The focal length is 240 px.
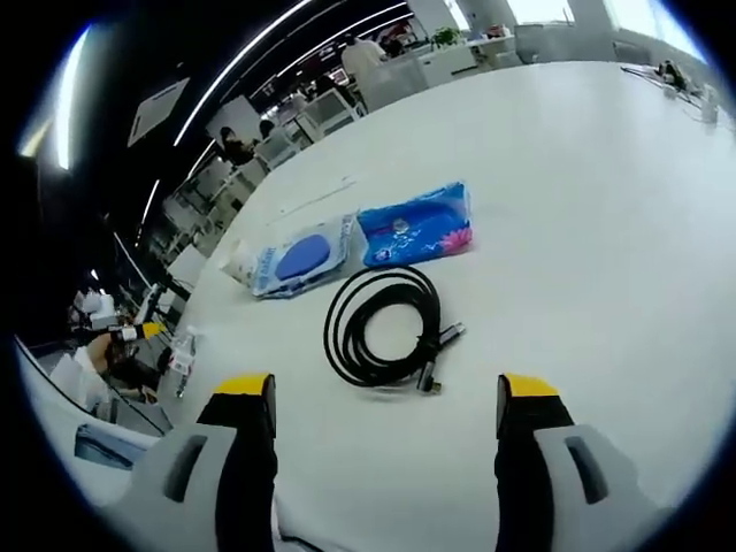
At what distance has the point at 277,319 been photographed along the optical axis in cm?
32.6

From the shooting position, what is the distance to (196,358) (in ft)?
1.34

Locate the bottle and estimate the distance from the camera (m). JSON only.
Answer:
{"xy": [183, 350], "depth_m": 0.383}

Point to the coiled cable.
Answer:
(384,330)

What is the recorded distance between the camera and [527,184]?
243 mm

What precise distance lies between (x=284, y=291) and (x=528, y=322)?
1.054 feet

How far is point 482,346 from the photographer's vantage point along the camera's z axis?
172 mm

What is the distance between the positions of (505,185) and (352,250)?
0.21 meters

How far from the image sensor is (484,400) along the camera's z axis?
0.478 ft

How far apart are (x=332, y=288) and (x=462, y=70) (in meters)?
5.25

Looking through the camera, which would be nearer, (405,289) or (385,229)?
(405,289)

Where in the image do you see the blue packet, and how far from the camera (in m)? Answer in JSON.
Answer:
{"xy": [415, 225], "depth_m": 0.277}

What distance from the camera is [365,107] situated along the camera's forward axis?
243.6cm

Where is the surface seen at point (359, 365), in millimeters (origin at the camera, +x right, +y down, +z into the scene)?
(-19, 87, 204)

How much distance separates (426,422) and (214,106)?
584.2 centimetres

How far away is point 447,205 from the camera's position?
0.26 meters

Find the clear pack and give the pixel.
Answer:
[296, 259]

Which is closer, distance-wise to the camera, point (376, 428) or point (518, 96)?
point (376, 428)

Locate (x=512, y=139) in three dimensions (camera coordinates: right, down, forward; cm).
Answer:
(21.1, -20.7, 30.9)

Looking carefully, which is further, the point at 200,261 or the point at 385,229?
the point at 200,261

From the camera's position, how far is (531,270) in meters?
0.18
